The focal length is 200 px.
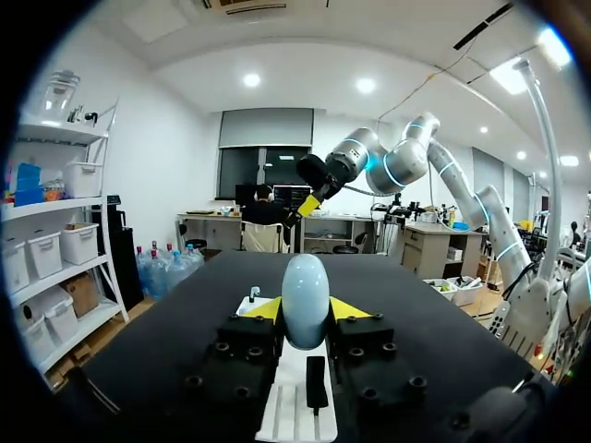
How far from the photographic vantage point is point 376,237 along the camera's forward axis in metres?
2.653

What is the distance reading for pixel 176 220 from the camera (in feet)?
7.613

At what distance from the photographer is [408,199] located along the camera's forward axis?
2805 mm

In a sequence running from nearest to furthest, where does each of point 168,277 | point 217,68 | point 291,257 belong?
point 291,257 → point 168,277 → point 217,68

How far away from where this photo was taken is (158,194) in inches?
74.63

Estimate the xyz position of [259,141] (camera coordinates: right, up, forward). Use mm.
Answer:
(-745, 1369, 2917)

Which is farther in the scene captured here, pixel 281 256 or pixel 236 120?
pixel 236 120

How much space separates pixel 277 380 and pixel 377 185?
0.490 metres

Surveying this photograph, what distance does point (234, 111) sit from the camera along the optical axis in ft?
9.347

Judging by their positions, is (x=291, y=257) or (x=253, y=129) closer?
(x=291, y=257)

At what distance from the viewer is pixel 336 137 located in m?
2.867

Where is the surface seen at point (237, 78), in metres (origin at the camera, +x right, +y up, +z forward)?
(-0.832, 1.824, 1.809)

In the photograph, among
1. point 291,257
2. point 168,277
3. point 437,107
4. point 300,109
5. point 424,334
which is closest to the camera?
point 424,334

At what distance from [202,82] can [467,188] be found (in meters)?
2.820

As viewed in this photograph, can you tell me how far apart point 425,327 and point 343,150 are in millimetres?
437

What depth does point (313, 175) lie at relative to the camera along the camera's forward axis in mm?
435

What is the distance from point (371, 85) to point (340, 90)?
0.444 m

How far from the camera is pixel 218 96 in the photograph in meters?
2.186

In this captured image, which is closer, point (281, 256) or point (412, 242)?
point (281, 256)

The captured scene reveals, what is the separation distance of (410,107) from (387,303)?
9.368ft

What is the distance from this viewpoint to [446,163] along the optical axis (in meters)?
0.559

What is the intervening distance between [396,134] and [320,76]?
5.480 ft

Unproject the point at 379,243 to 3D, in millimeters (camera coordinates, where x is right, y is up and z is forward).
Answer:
(1065, -253, 2604)
